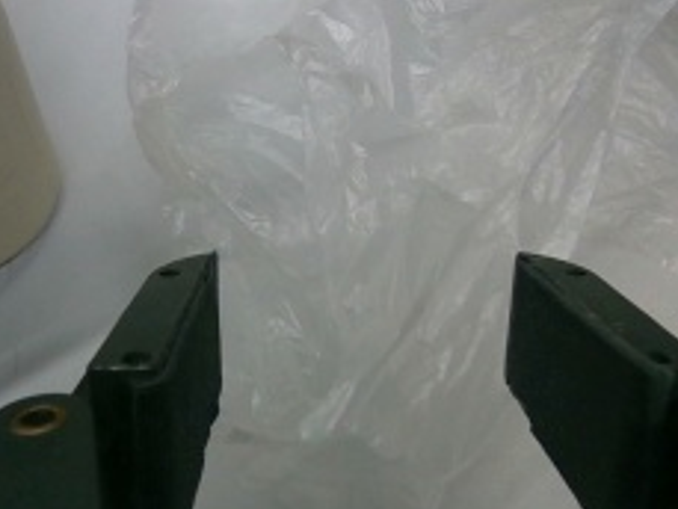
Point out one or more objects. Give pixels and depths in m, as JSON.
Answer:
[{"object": "plastic bag", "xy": [383, 199], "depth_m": 0.183}]

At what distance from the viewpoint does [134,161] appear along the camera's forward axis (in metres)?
0.188

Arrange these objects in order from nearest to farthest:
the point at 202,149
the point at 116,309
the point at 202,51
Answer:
the point at 116,309, the point at 202,149, the point at 202,51

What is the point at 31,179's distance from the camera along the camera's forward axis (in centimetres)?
15.7

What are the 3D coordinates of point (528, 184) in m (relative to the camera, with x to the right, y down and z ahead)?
(0.055, -0.020, 0.189)

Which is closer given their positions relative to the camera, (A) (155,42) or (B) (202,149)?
(B) (202,149)

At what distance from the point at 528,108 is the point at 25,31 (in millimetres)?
171

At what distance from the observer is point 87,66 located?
0.684ft

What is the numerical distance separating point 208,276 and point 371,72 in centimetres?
13.4

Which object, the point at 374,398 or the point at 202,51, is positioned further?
the point at 202,51

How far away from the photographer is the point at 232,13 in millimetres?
225

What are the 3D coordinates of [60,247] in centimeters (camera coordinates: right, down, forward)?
(-7.5, -0.2, 17.1)

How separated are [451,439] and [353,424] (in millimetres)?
23

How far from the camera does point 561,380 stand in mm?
87

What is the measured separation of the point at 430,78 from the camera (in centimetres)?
21.0

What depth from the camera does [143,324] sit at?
79mm

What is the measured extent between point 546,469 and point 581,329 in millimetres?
76

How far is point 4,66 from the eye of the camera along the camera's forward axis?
13.5 cm
